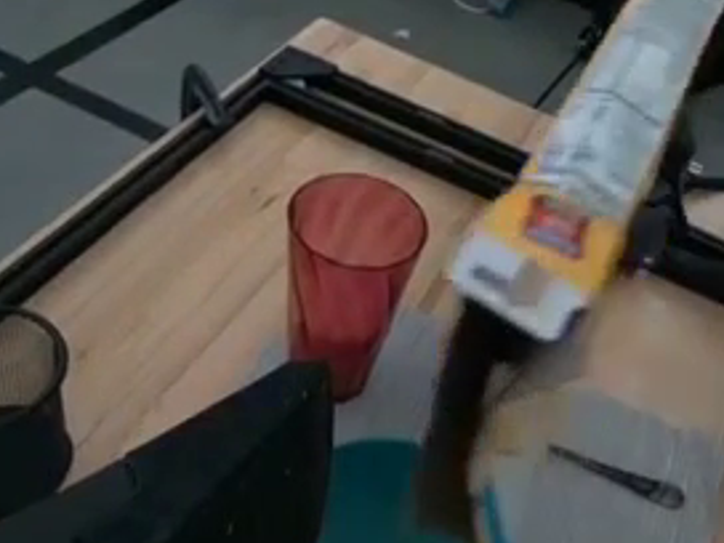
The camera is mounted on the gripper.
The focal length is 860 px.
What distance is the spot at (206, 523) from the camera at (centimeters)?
7 centimeters.
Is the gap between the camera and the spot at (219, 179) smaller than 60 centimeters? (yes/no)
No.
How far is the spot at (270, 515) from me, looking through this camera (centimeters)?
9 centimeters.
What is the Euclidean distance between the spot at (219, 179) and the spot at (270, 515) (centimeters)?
74 centimeters.
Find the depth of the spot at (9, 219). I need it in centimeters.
196 centimeters.
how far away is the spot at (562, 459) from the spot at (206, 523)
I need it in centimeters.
61 centimeters.
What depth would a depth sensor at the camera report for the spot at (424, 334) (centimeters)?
71 centimeters.
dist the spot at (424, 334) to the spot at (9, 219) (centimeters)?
148 centimeters.
